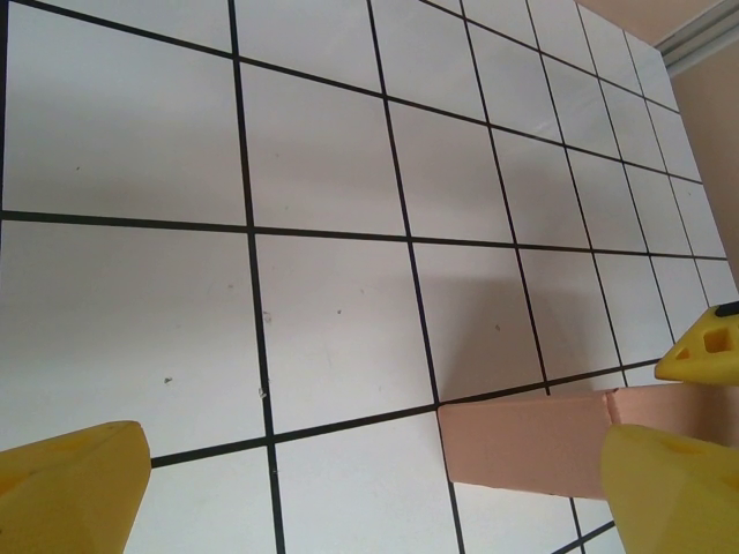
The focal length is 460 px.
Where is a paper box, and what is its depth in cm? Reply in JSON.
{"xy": [535, 444], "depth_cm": 20.5}
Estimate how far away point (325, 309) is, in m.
0.237
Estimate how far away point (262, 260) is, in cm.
22.6
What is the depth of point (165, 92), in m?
0.221
